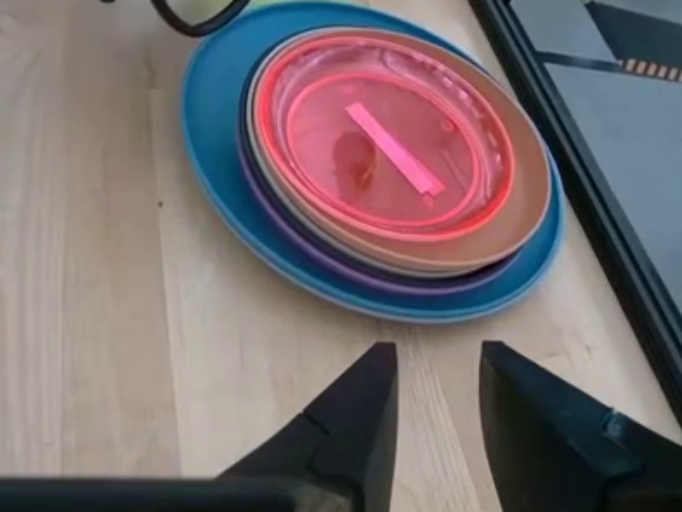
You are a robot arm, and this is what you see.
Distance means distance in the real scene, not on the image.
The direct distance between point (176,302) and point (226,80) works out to 15.3 cm.
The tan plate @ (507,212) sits 33.3 cm from the camera.
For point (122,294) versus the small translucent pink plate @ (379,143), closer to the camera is point (122,294).
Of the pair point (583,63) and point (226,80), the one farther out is point (583,63).
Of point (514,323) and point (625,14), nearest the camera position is point (514,323).
